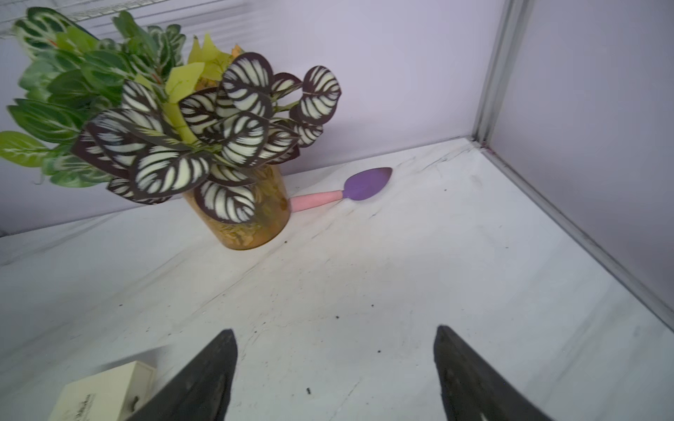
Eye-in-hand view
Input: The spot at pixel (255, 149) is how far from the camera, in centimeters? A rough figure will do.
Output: about 22 cm
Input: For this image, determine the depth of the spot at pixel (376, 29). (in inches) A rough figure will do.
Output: about 17 in
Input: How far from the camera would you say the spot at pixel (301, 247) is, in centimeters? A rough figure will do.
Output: about 40 cm
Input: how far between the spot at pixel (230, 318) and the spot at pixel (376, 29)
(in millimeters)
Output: about 501 mm
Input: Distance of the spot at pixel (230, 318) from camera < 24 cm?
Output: no
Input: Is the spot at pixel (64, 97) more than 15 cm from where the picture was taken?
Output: yes
